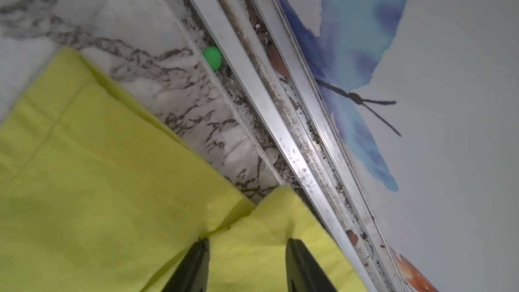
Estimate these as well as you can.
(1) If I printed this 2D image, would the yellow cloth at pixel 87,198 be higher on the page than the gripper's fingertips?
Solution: Yes.
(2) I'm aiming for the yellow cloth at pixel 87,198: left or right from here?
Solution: Left.
